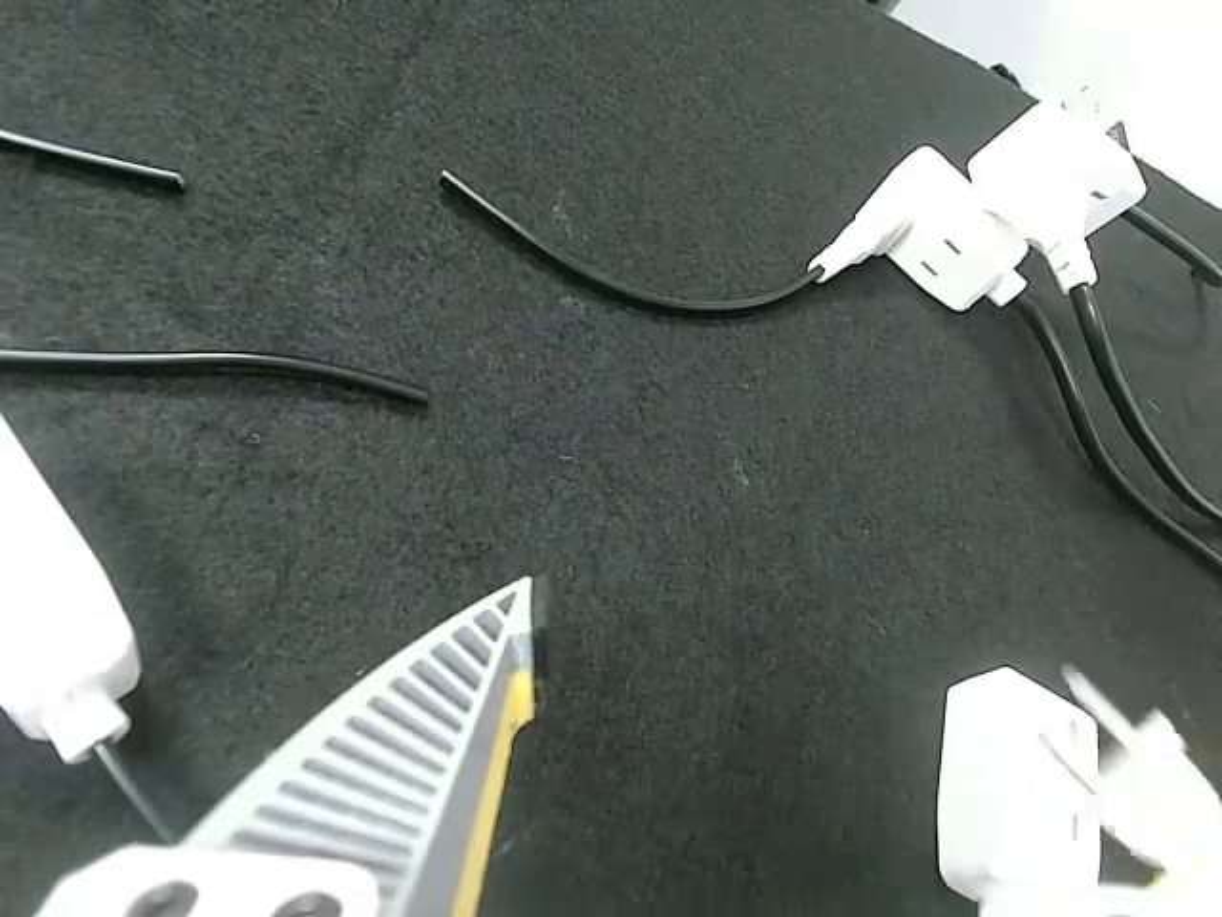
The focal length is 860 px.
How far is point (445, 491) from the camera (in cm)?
18.9
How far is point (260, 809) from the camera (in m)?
0.08
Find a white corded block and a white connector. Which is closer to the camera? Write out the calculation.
White corded block: pixel (69, 660), depth: about 13.0 cm
White connector: pixel (923, 218), depth: about 27.6 cm
Compare the depths: 13.0 < 27.6
Answer: white corded block
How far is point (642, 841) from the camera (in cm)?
17.2
